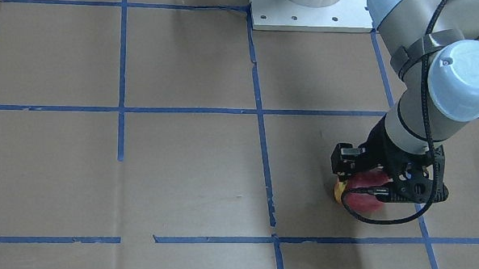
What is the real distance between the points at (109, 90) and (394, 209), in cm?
51.5
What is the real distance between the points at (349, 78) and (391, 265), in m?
0.35
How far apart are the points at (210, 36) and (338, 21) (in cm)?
25.0
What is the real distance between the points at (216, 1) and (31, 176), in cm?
50.2
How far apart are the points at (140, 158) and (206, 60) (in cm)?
24.0
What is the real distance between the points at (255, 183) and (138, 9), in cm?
42.4
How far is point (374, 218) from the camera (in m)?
0.89
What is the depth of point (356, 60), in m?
1.05
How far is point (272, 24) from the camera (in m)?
1.08
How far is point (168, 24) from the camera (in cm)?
107.5
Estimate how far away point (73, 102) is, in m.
0.98
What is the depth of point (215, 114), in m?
0.98
